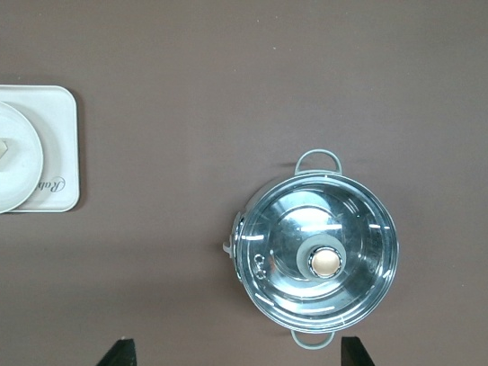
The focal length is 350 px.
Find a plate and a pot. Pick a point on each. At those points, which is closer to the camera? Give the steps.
Plate: pixel (1, 189), depth ≈ 61.6 cm
Pot: pixel (312, 247), depth ≈ 47.8 cm
Comparison: 47.8 < 61.6
Answer: pot
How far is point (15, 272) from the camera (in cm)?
63.0
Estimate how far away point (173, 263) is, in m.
0.64
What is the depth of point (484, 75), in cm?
63.0
